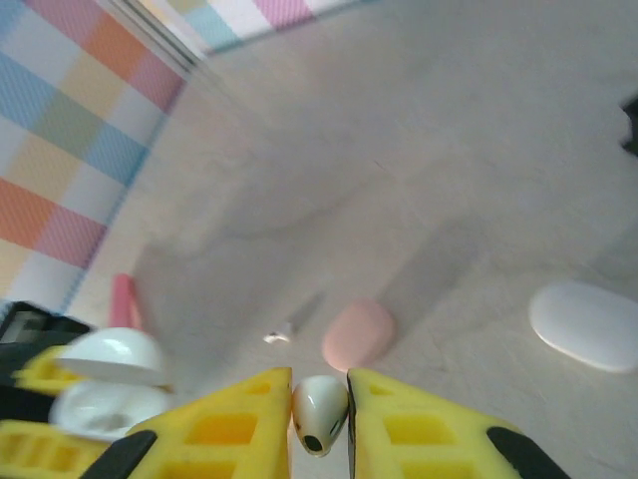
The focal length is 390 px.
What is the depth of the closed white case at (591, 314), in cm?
21.8
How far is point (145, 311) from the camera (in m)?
0.513
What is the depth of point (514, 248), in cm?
27.8
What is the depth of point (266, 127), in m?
0.531
